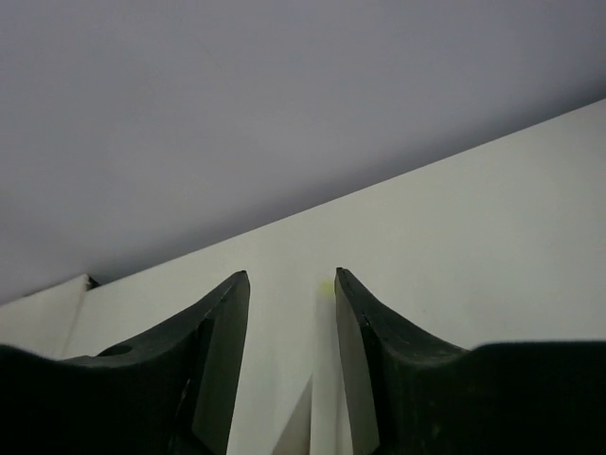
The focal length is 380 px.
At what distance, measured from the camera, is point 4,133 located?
320 mm

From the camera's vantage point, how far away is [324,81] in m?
0.329

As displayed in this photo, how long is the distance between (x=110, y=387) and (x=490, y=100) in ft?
1.346

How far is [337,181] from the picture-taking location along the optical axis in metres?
0.404

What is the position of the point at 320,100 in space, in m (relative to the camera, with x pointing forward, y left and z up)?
(0.340, -0.014, 0.118)

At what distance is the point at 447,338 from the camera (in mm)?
257

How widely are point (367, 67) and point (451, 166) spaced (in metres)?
0.126

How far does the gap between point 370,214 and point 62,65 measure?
287 millimetres

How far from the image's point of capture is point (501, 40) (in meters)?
0.326

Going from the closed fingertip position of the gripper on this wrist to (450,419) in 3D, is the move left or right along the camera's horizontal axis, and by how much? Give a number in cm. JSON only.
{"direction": "right", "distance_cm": 1.7}

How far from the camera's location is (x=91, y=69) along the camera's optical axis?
296 millimetres

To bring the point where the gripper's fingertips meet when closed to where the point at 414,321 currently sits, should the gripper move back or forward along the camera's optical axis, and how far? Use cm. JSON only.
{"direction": "forward", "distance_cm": 12.5}

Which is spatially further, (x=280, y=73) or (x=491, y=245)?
(x=280, y=73)

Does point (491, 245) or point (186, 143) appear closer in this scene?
point (491, 245)

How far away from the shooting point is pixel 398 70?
332mm

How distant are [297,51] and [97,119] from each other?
0.183m

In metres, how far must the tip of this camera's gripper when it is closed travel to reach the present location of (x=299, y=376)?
0.154

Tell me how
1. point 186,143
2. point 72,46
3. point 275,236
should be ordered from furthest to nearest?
1. point 275,236
2. point 186,143
3. point 72,46

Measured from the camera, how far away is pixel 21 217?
38.1 centimetres

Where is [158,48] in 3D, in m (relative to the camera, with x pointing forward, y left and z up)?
(0.292, 0.115, 0.143)

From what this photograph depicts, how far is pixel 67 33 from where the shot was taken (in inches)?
10.91

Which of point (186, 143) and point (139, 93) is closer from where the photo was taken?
point (139, 93)

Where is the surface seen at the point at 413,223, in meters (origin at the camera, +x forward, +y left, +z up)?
(0.336, -0.097, 0.006)

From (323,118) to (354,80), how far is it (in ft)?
0.146

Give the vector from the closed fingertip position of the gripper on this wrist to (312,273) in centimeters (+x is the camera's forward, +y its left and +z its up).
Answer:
(18.7, -1.2, -1.9)

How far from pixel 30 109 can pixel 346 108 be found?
0.271 m

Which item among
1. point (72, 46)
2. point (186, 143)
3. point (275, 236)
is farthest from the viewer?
point (275, 236)
